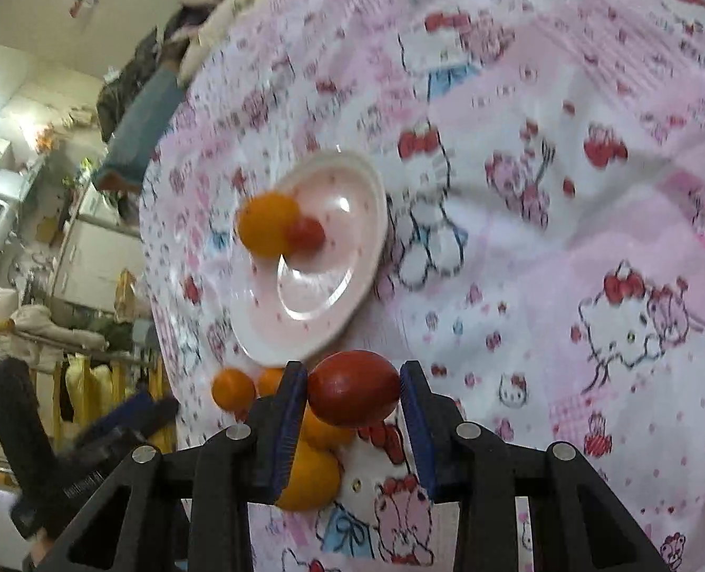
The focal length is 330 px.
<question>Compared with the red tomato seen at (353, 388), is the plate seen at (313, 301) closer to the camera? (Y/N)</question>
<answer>N</answer>
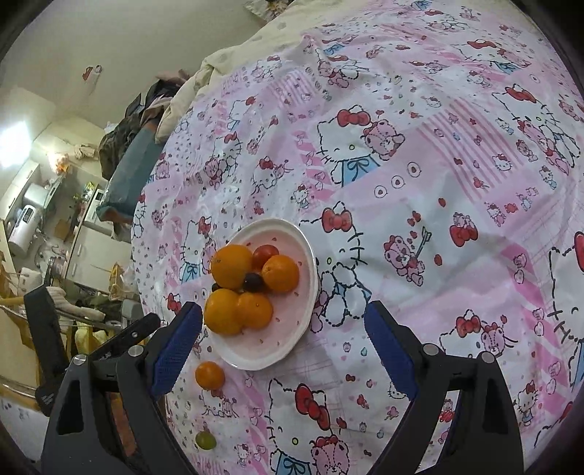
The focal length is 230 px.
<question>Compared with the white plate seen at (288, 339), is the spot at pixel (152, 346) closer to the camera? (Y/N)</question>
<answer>Y</answer>
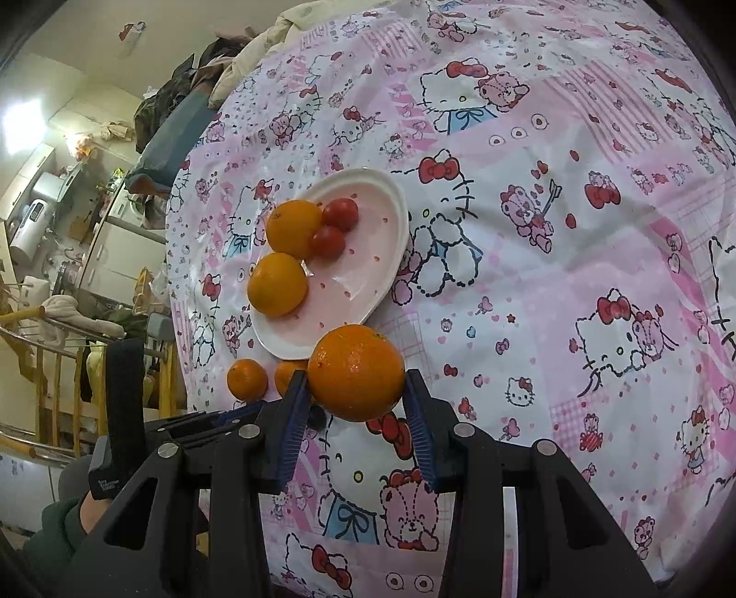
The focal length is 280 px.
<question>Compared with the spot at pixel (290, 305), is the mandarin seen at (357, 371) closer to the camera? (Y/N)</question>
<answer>Y</answer>
